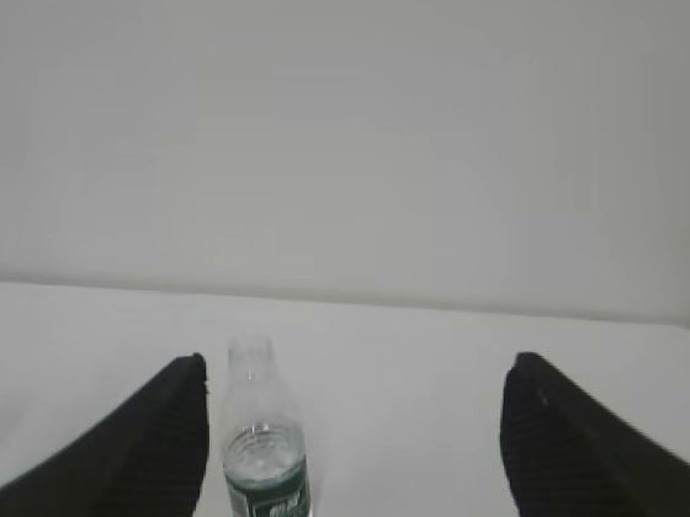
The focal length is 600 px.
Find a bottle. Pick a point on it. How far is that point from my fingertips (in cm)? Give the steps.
Where the fingertips would meet: pixel (350, 375), depth ≈ 12.1 cm
Bottle: pixel (264, 456), depth ≈ 40.8 cm
Ahead = object depth - fingertip depth = 40.8 - 12.1 = 28.7 cm
Right of the fingertips ≈ -6.1 cm
Down from the fingertips ≈ 11.4 cm
Total distance = sqrt(ahead^2 + right^2 + down^2) = sqrt(28.7^2 + (-6.1)^2 + 11.4^2) = 31.5 cm
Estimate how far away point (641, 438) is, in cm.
8.6
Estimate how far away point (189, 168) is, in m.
0.674
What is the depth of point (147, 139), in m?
0.661
